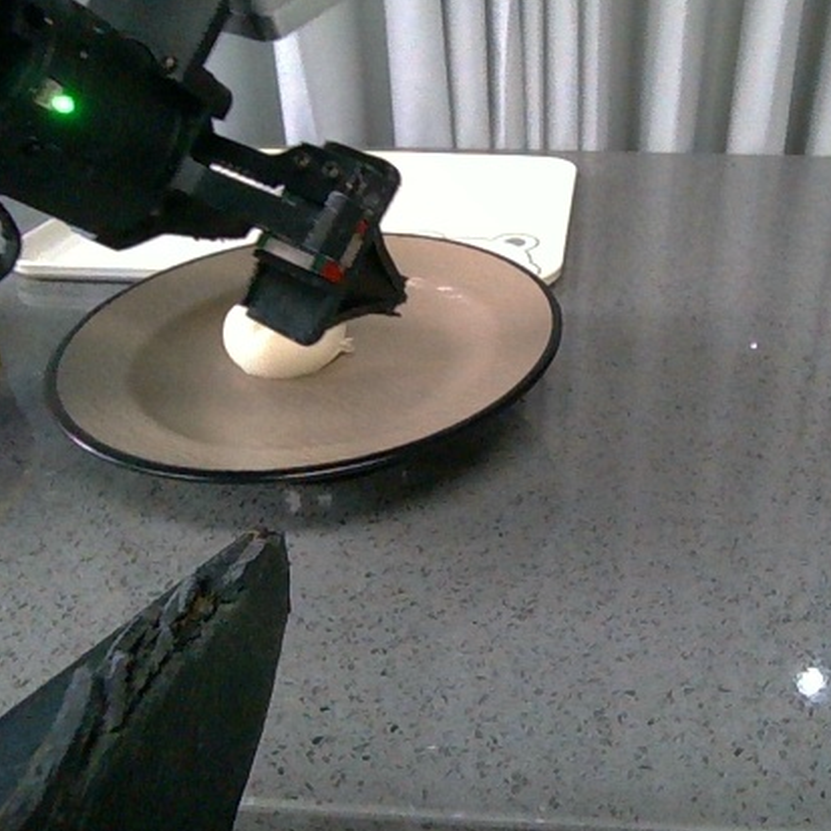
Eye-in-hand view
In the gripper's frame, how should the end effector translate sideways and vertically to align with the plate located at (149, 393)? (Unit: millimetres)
In the gripper's frame, pointing the fingers straight at the plate located at (149, 393) calls for a shift of 175 millimetres to the left and 112 millimetres down.

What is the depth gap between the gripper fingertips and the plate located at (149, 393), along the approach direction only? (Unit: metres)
0.220 metres forward.

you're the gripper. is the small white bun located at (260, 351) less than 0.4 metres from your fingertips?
yes

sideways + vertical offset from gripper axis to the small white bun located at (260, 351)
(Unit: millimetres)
It's 132 millimetres to the left and 104 millimetres down in the gripper's frame.

